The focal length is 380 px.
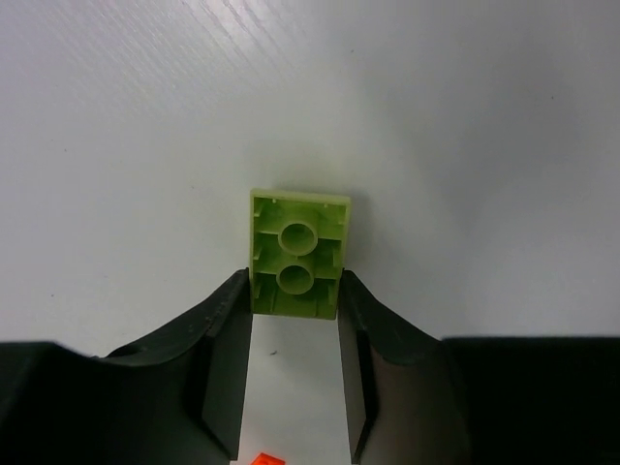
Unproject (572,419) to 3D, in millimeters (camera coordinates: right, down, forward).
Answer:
(21, 15, 30)

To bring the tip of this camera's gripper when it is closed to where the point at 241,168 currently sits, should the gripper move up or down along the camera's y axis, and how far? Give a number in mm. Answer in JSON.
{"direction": "up", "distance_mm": 41}

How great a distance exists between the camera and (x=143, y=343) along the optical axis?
80 millimetres

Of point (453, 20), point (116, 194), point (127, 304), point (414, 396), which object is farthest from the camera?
point (127, 304)

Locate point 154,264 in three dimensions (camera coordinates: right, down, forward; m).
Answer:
(-0.065, 0.013, 0.155)

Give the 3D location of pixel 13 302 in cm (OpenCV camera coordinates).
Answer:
(-13.3, 3.1, 16.6)

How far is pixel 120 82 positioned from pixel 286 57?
5.5cm

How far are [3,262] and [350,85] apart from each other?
0.514 feet

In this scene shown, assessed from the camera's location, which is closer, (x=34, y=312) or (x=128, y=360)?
(x=128, y=360)

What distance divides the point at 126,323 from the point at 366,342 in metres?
0.13

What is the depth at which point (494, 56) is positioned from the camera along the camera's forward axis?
0.12 m

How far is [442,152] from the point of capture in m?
0.13

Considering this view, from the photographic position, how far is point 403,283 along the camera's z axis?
156 millimetres

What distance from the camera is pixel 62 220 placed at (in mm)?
146

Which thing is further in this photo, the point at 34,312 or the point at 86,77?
the point at 34,312

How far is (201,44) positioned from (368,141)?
0.201ft

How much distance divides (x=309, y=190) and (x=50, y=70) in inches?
3.64

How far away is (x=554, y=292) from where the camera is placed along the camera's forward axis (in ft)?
0.51

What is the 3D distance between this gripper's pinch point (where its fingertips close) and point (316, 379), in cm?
6.3

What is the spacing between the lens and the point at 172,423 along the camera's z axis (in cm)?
6.3

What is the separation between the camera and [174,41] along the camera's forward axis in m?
0.12

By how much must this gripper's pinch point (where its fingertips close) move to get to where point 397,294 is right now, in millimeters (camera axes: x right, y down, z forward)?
(42, 7, 9)

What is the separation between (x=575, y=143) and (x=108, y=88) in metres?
0.16

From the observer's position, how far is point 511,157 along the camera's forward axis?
130 millimetres

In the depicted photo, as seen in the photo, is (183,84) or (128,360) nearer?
(128,360)

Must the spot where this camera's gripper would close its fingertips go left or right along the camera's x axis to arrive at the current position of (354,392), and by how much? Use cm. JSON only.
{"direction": "right", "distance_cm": 1.7}

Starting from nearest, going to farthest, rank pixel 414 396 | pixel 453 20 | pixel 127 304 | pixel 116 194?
pixel 414 396 → pixel 453 20 → pixel 116 194 → pixel 127 304
